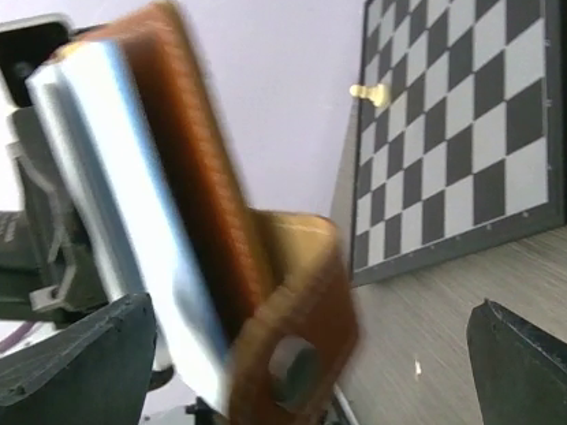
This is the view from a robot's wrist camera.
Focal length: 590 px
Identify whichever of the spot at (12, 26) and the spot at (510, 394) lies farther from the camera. spot at (12, 26)
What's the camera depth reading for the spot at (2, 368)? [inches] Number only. 3.8
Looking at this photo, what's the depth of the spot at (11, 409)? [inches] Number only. 3.2
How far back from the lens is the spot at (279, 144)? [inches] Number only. 31.1
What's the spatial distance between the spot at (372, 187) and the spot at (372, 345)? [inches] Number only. 5.8
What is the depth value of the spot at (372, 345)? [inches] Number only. 21.5
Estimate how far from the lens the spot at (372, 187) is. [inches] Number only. 21.5
